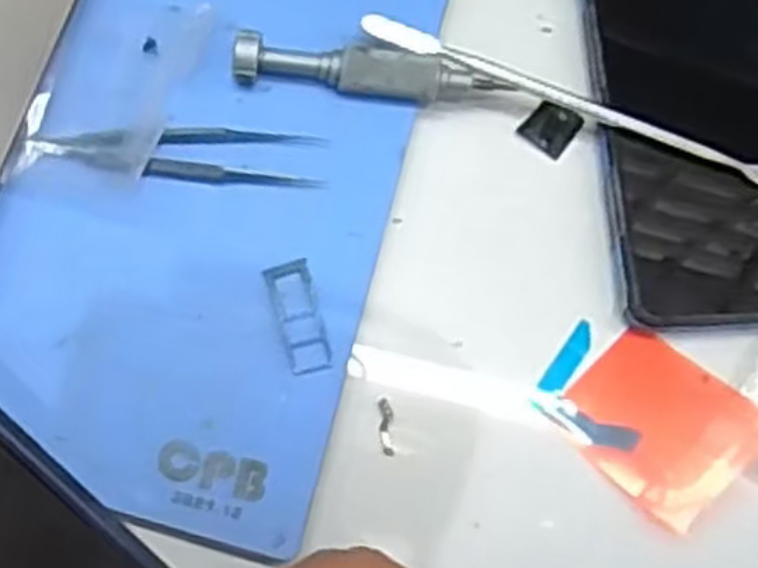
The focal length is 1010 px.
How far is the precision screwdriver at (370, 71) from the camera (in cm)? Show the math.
Edges: (231, 53), (508, 89)
True size across the line of sight ≈ 10.0 cm
Apparent size = √((508 - 231)² + (89 - 53)²) = 279 px
Distance from the camera = focal length · true size / apparent size = 1010 · 10.0 / 279 = 36.2 cm
